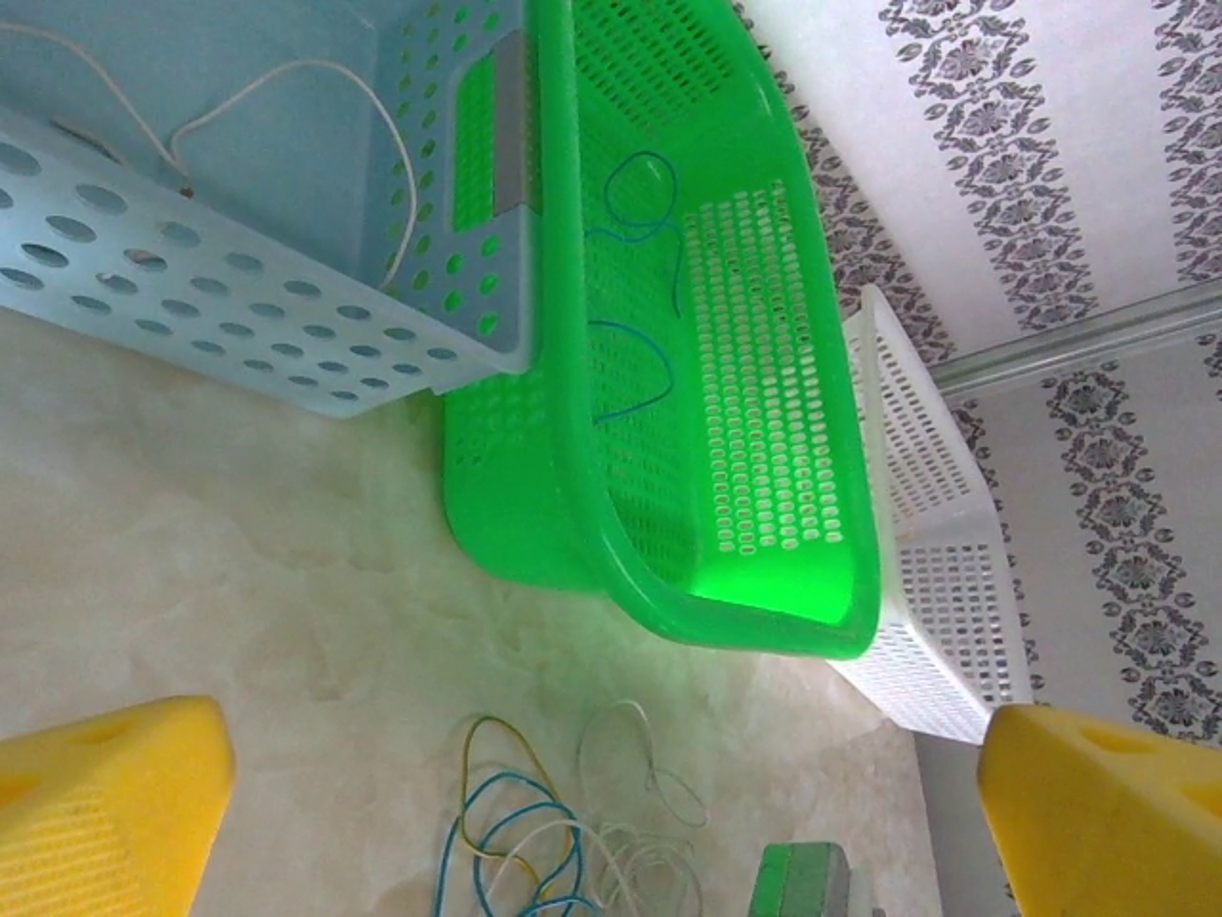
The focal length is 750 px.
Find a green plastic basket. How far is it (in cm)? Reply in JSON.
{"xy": [673, 469], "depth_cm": 44.0}
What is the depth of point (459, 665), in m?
0.28
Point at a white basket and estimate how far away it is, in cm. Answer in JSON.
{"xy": [944, 663], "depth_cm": 43.3}
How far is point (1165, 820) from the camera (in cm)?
6.6
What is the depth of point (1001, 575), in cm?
68.9
